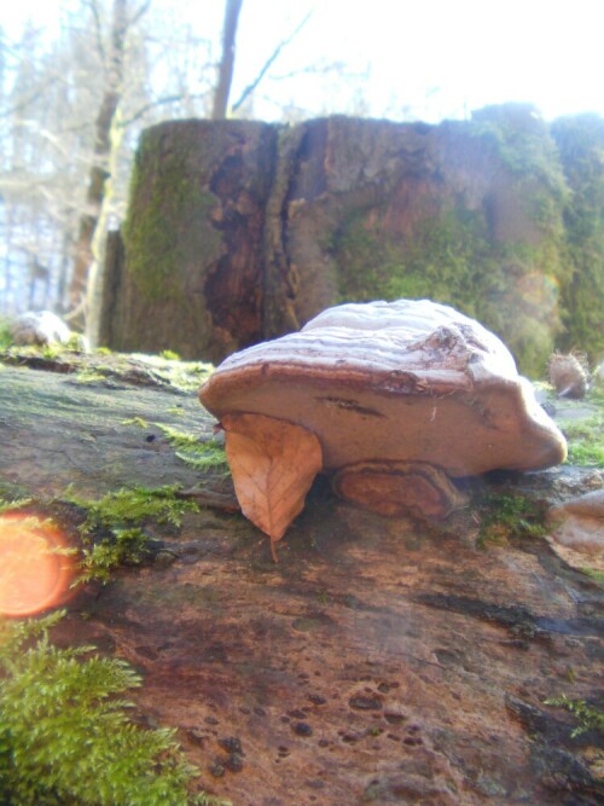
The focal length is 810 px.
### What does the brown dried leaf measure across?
About 4.1 cm

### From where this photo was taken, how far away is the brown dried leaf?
About 37.0 cm

